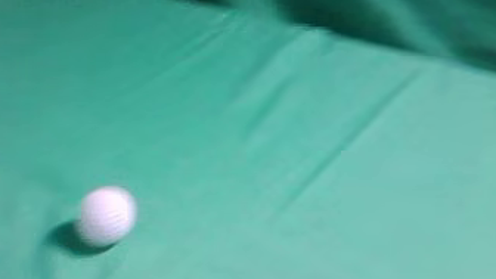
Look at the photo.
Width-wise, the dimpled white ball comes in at 4.0 centimeters.
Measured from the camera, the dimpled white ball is 50.0 centimeters away.
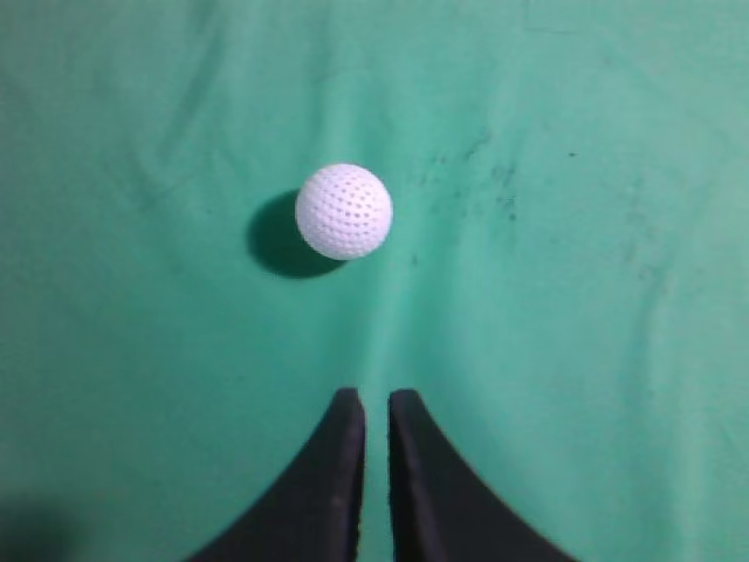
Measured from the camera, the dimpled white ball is 22.4 centimeters away.
